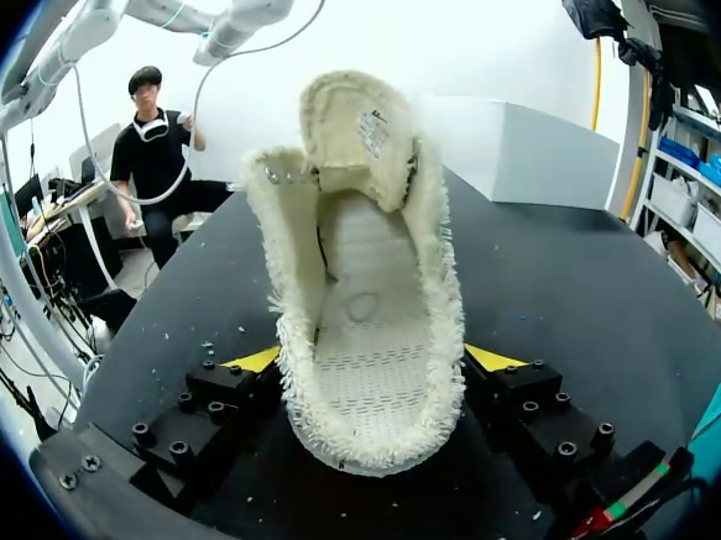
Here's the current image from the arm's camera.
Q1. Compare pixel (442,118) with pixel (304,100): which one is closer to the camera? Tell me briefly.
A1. It's pixel (304,100).

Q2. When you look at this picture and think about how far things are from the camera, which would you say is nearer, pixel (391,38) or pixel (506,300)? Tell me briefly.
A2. The closer one is pixel (506,300).

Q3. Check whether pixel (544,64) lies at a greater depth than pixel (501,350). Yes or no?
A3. Yes.

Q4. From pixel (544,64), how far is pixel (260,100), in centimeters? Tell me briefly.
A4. Roughly 177 cm.

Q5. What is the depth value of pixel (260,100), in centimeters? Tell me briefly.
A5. 117 cm.

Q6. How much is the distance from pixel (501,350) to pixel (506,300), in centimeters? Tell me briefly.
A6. Around 5 cm, point to point.

